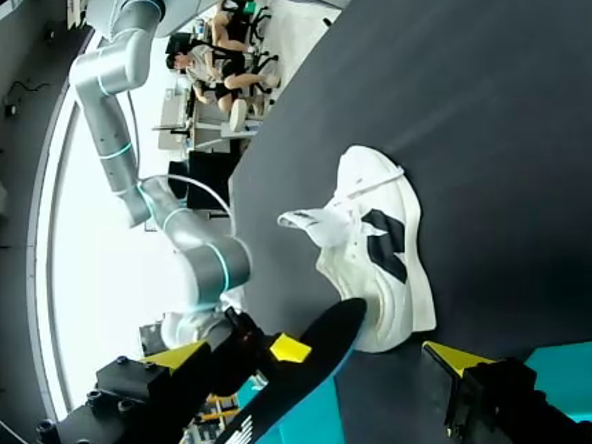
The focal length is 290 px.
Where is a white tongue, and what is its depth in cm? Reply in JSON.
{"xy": [326, 226], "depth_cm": 32.8}
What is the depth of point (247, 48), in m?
2.94
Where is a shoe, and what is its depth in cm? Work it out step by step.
Pixel: (364, 233)
Edge pixels: (336, 189), (423, 329)
Size in pixels = √((423 - 336)² + (329 - 189)²) = 165 px
Actual size ≈ 21.8 cm
Distance = focal length × actual size / size in pixels = 290 × 21.8 / 165 = 38.3 cm
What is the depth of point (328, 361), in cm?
26.3
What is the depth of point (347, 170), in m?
0.41
